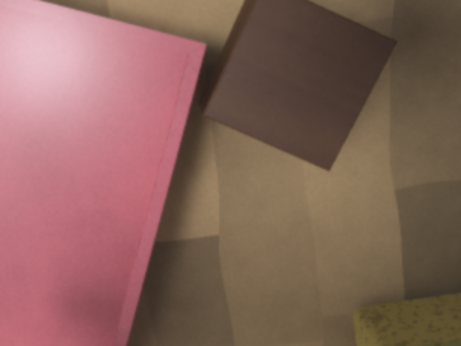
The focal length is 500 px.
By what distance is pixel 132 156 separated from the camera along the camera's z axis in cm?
13.3

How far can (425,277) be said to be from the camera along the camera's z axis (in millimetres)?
152

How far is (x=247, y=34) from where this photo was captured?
0.10 meters

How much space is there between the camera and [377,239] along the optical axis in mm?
148

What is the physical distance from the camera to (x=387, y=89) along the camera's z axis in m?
0.14

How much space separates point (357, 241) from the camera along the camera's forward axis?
14.8 centimetres

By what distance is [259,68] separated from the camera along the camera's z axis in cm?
10.4

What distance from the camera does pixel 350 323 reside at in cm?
15.4
